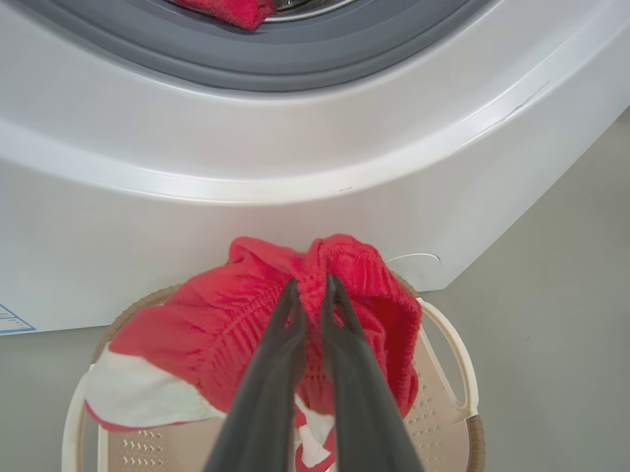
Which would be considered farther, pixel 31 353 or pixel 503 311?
pixel 503 311

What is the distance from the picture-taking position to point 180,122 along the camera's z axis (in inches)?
7.55

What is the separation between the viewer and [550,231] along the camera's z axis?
1.976 ft

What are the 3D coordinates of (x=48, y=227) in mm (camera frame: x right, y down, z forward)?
(-179, -6, 216)

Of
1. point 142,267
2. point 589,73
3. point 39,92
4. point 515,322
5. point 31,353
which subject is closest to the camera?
point 39,92

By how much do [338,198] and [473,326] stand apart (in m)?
0.326

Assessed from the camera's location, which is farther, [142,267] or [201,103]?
[142,267]

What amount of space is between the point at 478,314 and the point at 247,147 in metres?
0.416

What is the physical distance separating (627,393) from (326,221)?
1.702 feet

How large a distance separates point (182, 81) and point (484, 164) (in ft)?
0.737

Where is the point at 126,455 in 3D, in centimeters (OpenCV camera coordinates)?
(-14.5, 16.9, 24.9)

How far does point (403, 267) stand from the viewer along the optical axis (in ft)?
1.287

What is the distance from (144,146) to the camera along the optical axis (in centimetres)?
19.8

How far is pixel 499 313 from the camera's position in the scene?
18.76 inches

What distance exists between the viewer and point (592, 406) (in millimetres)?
416

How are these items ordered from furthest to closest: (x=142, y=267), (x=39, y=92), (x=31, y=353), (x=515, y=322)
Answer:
(x=515, y=322)
(x=31, y=353)
(x=142, y=267)
(x=39, y=92)

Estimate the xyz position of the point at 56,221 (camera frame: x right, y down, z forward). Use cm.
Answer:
(-17.1, -0.9, 21.4)

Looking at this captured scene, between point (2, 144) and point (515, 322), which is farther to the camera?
point (515, 322)

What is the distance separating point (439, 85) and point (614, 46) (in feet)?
0.350

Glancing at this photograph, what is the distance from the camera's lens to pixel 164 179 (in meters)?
0.218

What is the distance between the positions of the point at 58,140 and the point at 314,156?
0.154 metres

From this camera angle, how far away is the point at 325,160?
0.240 metres

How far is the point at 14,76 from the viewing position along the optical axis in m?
0.150
